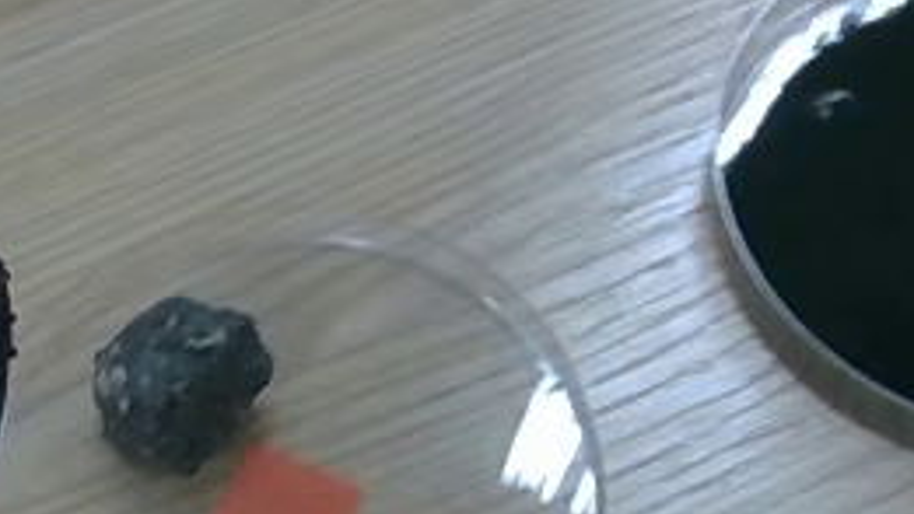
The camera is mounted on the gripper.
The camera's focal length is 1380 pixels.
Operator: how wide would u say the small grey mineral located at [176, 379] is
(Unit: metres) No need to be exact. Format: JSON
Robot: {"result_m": 0.03}
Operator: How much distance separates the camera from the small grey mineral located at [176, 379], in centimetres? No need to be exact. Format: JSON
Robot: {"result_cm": 18}
